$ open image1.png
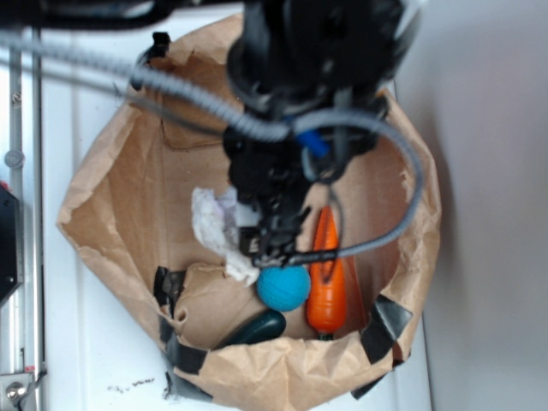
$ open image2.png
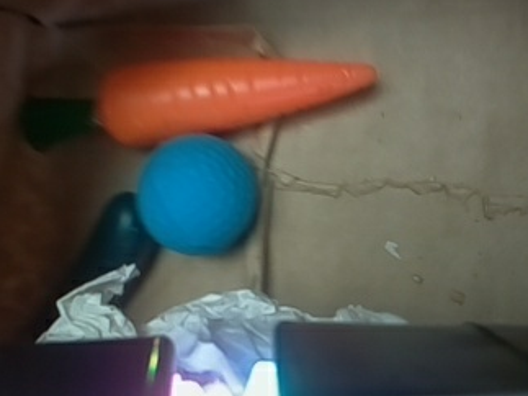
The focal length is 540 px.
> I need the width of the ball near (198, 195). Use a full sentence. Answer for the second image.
The breadth of the ball near (198, 195) is about 40 millimetres.
